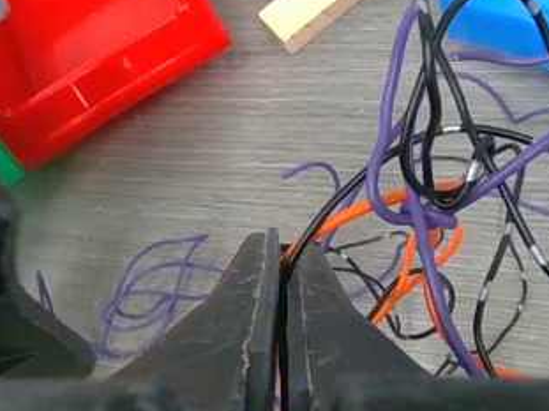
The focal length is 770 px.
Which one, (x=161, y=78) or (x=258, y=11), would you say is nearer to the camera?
(x=161, y=78)

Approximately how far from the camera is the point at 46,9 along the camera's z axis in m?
0.45

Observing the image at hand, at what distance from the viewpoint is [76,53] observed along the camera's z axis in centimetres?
43.2

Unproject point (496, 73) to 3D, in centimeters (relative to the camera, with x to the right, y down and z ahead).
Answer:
(10.3, -6.1, 34.7)

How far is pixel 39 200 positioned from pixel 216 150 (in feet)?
0.33

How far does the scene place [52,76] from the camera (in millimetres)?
429

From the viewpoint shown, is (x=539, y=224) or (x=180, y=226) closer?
(x=539, y=224)

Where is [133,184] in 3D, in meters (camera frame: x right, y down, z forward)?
(-0.071, -0.011, 0.389)

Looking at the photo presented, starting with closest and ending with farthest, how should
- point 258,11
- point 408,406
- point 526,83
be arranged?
1. point 408,406
2. point 526,83
3. point 258,11

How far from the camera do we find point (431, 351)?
0.31 meters

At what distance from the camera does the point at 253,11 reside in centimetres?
40.5

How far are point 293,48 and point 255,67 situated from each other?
0.02 m

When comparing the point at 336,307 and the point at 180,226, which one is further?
the point at 180,226

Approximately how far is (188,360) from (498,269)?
249 millimetres

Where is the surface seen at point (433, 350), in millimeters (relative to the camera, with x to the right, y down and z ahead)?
(65, 59, 311)

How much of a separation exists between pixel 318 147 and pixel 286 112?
2.7 centimetres

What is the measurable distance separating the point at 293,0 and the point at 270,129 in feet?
0.22

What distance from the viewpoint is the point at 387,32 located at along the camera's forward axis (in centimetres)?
37.4

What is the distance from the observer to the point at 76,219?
1.287 ft

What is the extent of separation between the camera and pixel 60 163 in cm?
40.8

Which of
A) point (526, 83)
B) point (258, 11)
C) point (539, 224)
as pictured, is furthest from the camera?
point (258, 11)

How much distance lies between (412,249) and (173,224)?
0.12 metres

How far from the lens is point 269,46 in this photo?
393 millimetres
